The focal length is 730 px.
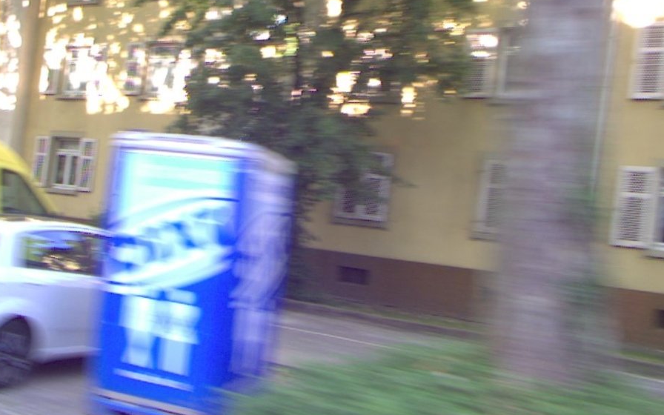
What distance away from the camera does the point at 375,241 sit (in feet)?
59.3

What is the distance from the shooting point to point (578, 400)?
15.8 feet

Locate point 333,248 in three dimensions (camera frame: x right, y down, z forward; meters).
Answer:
(-0.02, 1.00, 18.52)

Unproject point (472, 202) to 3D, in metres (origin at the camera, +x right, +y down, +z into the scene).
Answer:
(3.13, -0.09, 17.24)

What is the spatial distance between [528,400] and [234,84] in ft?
41.3

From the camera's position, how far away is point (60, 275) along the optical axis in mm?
6562

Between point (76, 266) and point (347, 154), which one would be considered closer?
point (76, 266)

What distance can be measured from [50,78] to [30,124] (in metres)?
1.64

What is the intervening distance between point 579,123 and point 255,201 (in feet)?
7.74

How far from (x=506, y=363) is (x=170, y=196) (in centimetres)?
271

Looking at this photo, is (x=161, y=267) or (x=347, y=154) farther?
(x=347, y=154)

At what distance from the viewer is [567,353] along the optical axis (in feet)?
16.4

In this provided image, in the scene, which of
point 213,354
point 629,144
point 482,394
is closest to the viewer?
point 482,394

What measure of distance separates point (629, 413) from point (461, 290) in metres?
12.6

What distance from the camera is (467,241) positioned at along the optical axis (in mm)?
17208

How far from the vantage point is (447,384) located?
15.4 ft

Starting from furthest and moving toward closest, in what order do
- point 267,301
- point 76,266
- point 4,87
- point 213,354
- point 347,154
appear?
point 4,87 → point 347,154 → point 76,266 → point 267,301 → point 213,354

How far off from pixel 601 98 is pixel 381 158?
12640mm

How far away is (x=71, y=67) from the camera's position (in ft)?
75.7

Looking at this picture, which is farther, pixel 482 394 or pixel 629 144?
pixel 629 144

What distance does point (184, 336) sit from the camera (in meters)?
5.48

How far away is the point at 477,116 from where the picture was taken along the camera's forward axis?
17440 mm

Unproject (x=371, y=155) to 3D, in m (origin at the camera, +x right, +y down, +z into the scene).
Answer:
(0.89, -1.17, 17.49)
